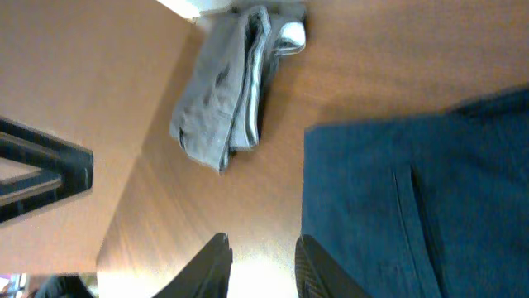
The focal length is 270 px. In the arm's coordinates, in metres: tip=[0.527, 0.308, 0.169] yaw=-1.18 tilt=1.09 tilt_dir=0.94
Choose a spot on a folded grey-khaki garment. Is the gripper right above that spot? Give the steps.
Folded grey-khaki garment: pixel (223, 98)
Spot straight below the gripper: (410, 259)
Offset right in the image ~ -0.219 m
Offset up in the image ~ 0.233 m
Image right, in the arm's axes = (cos(yaw), sin(yaw)) = (cos(-1.18), sin(-1.18)) = (0.381, -0.925)
Image up, in the arm's axes = (-sin(yaw), cos(yaw)) = (0.925, 0.381)
Move = offset right * image right + offset up * image up = -0.219 * (0.381, -0.925) + 0.233 * (0.925, 0.381) = (0.132, 0.291) m
Goal = tip + move = (0.527, 0.308) + (0.132, 0.291) = (0.659, 0.599) m
Length of the move = sqrt(0.132**2 + 0.291**2) = 0.320 m
Lined up (within 0.02 m)? 0.320 >= 0.02, so no
